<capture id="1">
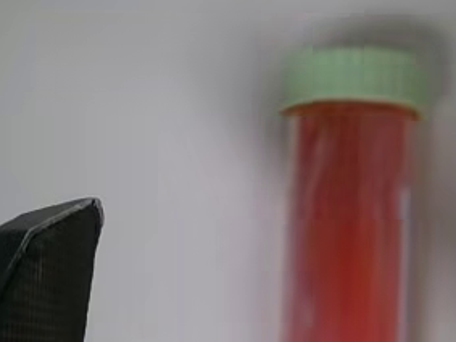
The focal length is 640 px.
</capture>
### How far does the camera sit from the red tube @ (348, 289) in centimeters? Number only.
13.5

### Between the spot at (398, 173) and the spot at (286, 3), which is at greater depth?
spot at (286, 3)

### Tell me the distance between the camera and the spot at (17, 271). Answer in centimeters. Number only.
7.2

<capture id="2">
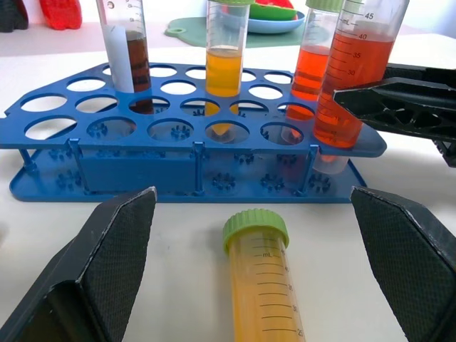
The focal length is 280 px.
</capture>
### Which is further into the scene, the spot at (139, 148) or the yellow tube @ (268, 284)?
spot at (139, 148)

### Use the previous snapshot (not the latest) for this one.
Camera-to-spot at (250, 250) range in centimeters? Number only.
15.9

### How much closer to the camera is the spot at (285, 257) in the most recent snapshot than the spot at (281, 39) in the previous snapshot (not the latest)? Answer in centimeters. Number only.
2.3

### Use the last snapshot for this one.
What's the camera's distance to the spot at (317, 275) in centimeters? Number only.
15.1

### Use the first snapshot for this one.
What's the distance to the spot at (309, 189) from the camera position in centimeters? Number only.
14.1

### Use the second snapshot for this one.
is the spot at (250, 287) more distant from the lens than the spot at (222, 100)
no

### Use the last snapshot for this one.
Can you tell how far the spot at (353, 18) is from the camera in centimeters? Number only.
14.2

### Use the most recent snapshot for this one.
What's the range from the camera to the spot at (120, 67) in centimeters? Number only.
20.2

